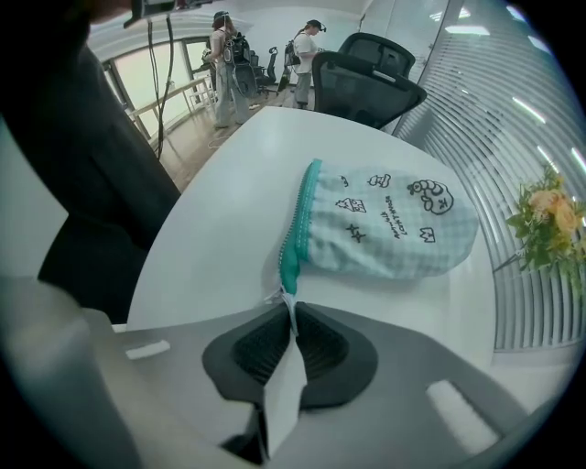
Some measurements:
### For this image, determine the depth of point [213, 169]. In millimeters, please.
Maybe 174 mm.

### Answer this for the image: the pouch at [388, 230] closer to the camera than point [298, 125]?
yes

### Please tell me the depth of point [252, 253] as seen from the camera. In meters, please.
Approximately 0.128 m.

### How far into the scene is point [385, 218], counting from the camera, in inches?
5.0 in, roughly.

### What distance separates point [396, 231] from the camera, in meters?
About 0.110 m from the camera.

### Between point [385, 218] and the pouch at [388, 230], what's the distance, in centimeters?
About 2.2 cm, straight-line.

